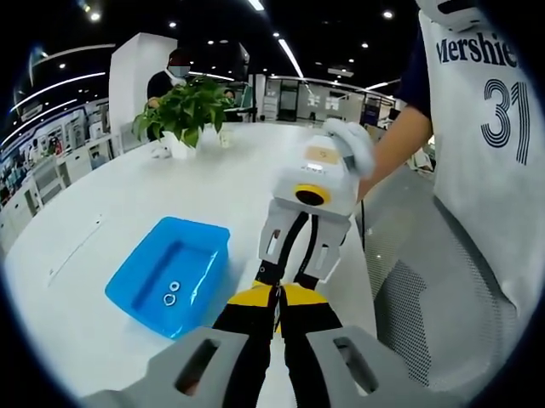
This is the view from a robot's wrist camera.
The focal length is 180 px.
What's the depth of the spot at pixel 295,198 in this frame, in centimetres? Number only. 14.5
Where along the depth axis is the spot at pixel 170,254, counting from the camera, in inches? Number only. 9.9
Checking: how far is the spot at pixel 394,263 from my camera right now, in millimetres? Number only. 249
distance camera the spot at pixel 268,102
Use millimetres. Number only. 5784
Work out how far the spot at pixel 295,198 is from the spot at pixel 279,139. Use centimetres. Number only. 95.3
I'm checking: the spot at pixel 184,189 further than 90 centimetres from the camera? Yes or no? No.
